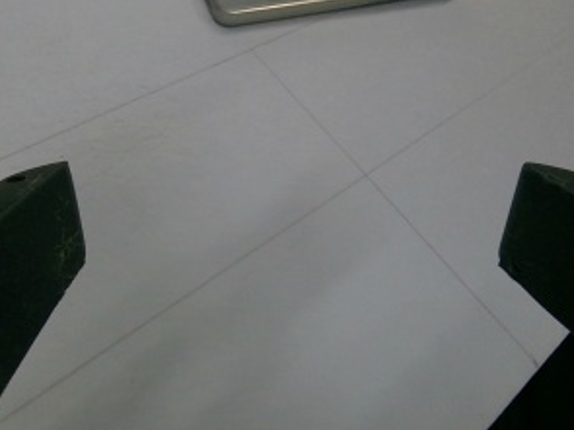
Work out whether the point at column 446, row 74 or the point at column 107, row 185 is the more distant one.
the point at column 446, row 74

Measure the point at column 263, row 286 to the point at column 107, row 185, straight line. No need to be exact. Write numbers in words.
seventy-eight millimetres

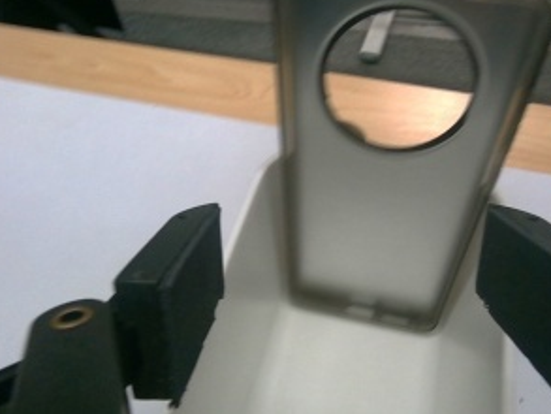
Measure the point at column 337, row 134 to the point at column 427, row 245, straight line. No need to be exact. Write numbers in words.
sixty-seven millimetres

